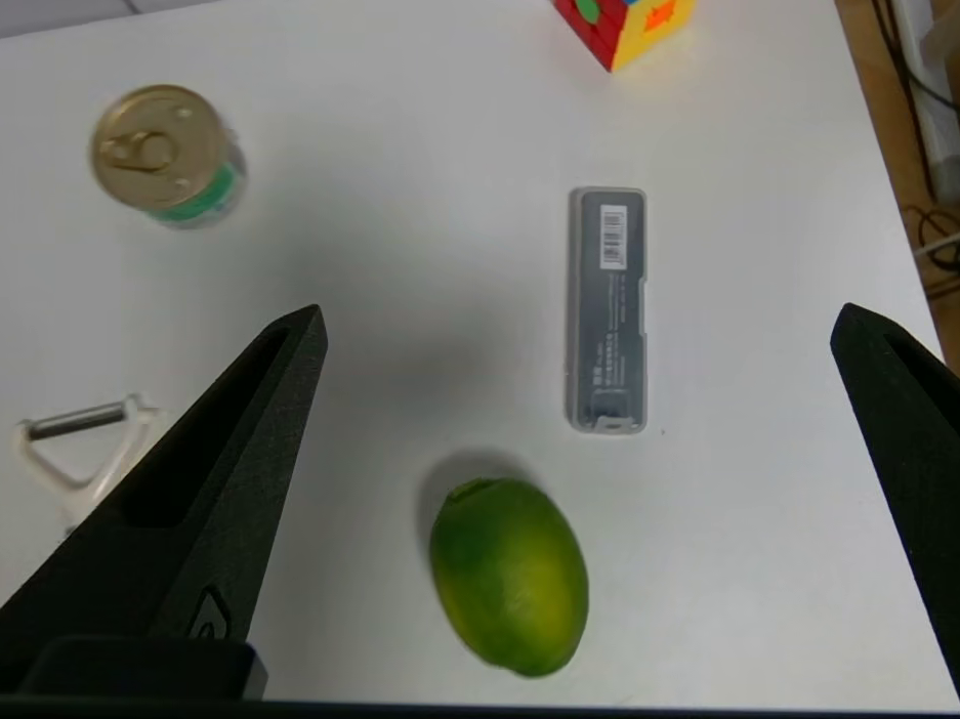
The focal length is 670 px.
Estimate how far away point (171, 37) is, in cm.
38.5
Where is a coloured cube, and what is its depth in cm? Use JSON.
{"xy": [621, 13], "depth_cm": 33.8}
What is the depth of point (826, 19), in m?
0.396
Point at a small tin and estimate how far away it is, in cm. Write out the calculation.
Location: (166, 157)
Endpoints: (142, 211), (200, 98)
Span in the image = sqrt((200 - 142)^2 + (211 - 98)^2) = 127 px
Physical span: about 6.4 cm
Distance = focal length * physical span / span in the image = 670 * 6.4 / 127 = 33.8 cm
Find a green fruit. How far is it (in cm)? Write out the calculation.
Location: (507, 556)
Endpoints: (481, 479), (541, 675)
Span in the image = sqrt((541 - 481)^2 + (675 - 479)^2) = 205 px
Physical span: about 8.4 cm
Distance = focal length * physical span / span in the image = 670 * 8.4 / 205 = 27.5 cm
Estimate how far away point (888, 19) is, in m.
1.195
